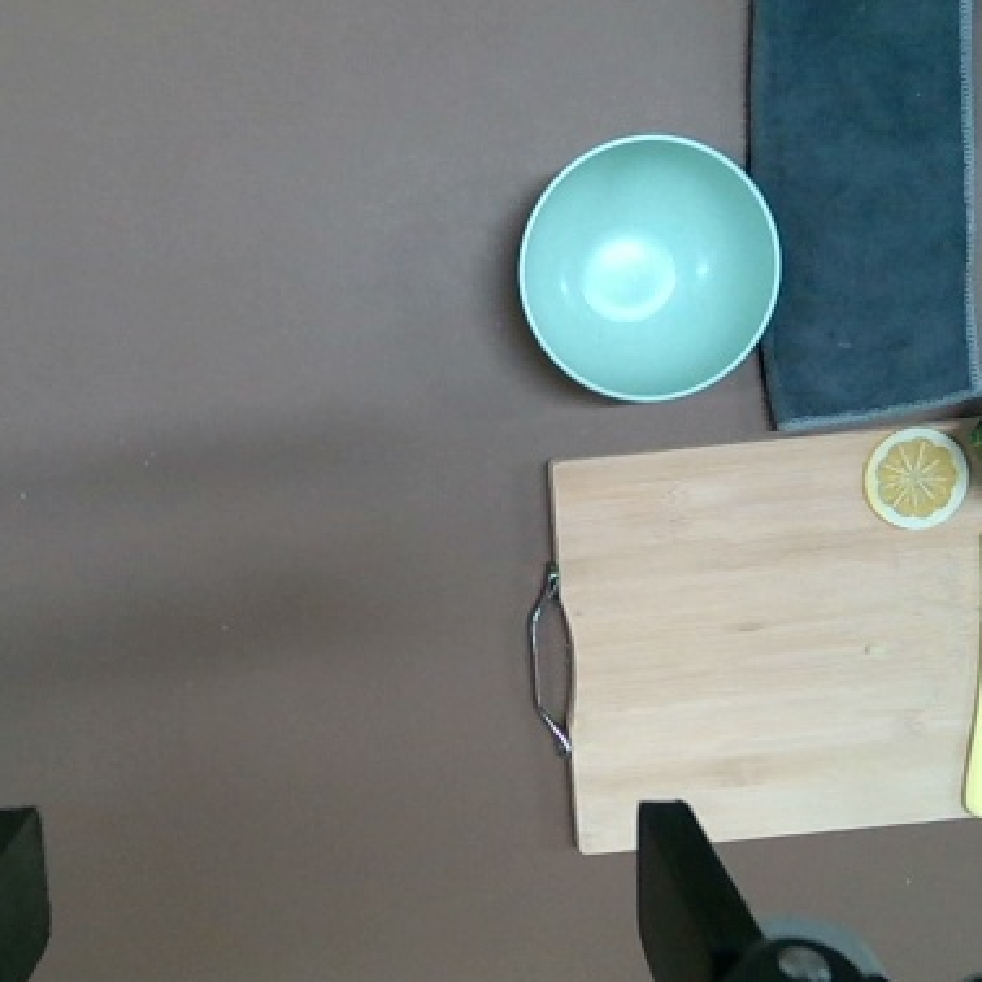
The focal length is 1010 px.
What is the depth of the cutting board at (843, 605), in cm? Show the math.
Actual size ≈ 23.4 cm
Edge pixels: (827, 436), (864, 826)
Apparent size = √((864 - 827)² + (826 - 436)²) = 392 px
Depth = focal length × actual size / apparent size = 1010 × 23.4 / 392 = 60.3 cm
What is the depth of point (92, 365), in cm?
56.1
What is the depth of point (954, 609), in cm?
57.5
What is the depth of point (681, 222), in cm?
53.6
